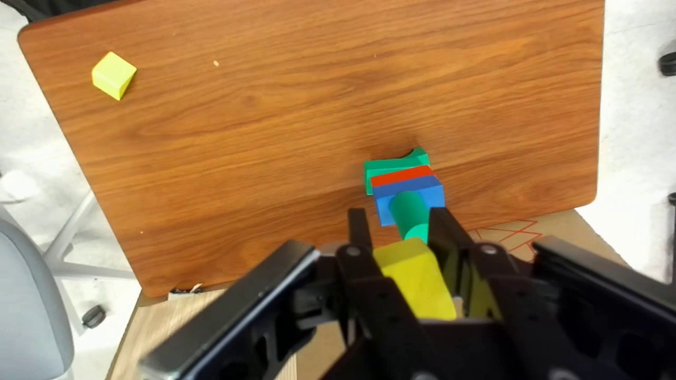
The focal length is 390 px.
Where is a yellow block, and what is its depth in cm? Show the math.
Location: (113, 72)
Edge pixels: (102, 90), (122, 59)
Span in the image = sqrt((122 - 102)^2 + (90 - 59)^2) = 37 px
Physical span: about 3.8 cm
Distance = focal length * physical span / span in the image = 390 * 3.8 / 37 = 40.1 cm
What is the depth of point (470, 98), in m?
0.431
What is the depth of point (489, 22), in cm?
40.1
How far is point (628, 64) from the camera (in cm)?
116.6
